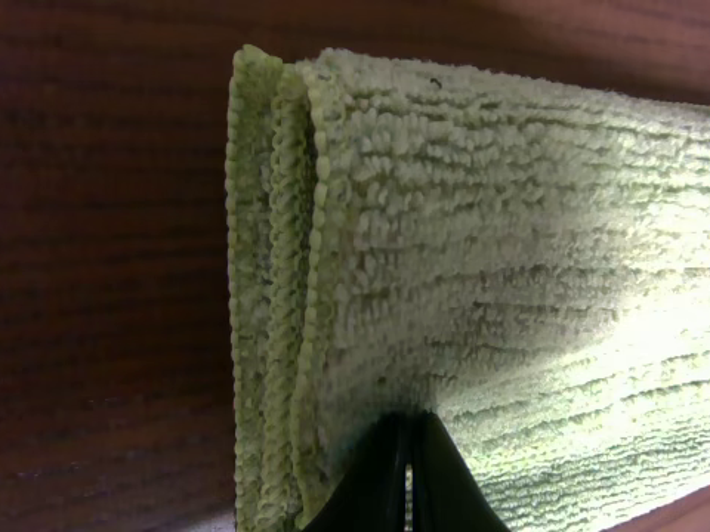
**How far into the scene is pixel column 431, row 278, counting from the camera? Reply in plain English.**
Estimated at 8.5 cm.

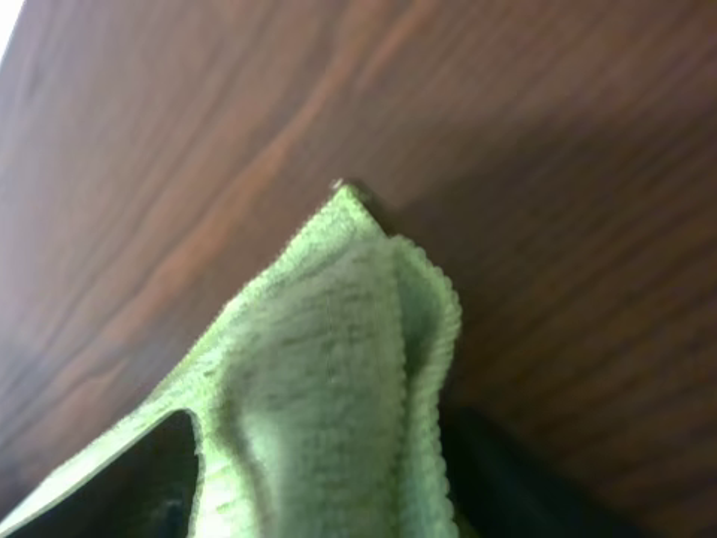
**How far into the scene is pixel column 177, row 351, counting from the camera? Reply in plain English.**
Estimated at 16.5 cm.

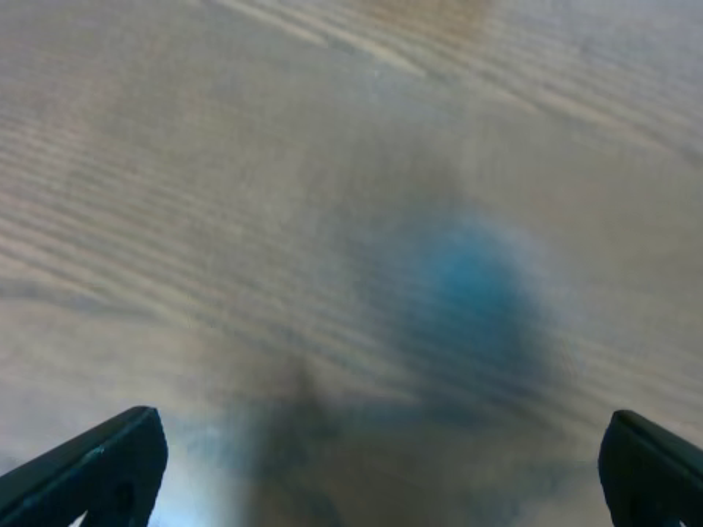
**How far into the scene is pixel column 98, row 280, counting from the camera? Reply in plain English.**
Estimated at 20.7 cm.

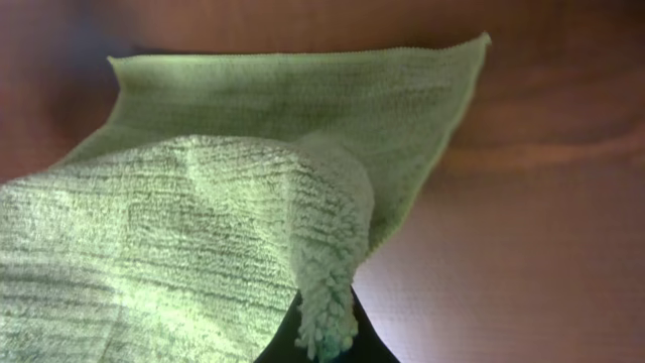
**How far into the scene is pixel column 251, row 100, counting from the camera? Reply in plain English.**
Estimated at 25.9 cm.

